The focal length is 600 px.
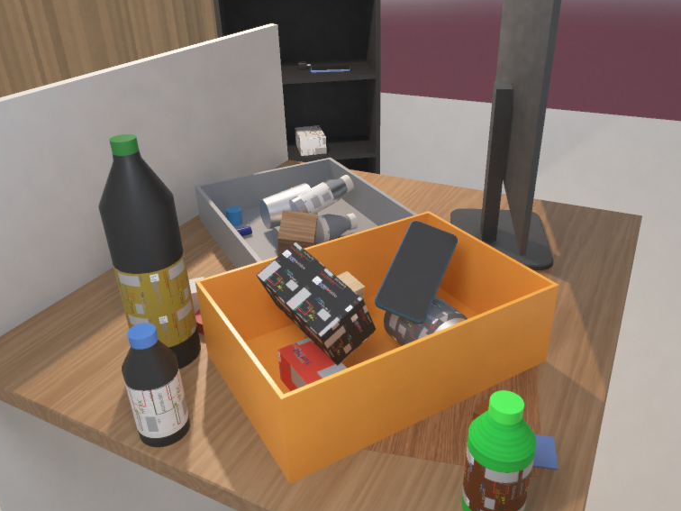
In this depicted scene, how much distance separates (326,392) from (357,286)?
214 mm

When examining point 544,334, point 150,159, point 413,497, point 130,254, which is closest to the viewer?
point 413,497

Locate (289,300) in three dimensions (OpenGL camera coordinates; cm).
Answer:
(-6.0, -5.3, -70.2)

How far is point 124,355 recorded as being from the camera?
2.749ft

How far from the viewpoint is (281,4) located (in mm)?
2238

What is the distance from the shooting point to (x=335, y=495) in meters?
0.623

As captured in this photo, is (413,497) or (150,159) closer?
(413,497)

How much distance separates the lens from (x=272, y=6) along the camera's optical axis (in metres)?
2.237

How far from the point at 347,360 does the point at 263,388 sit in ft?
0.668

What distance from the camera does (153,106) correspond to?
107.9cm

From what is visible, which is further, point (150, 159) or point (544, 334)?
point (150, 159)

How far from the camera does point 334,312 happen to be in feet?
2.223

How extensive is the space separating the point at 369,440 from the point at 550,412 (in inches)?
8.81

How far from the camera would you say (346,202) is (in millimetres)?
1264

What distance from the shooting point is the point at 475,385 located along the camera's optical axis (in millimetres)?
739

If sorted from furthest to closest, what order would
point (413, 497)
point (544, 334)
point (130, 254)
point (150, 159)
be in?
point (150, 159) > point (544, 334) > point (130, 254) > point (413, 497)

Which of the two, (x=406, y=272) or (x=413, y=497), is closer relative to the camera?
(x=413, y=497)

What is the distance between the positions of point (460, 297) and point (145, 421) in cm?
49.0

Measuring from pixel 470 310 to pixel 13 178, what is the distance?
698 mm

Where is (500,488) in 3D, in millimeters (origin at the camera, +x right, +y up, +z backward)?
(147, -214, -550)

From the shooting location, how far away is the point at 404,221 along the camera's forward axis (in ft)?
3.004

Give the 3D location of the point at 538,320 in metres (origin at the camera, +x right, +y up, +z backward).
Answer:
(0.248, -0.081, -0.751)

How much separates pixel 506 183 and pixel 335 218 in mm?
306
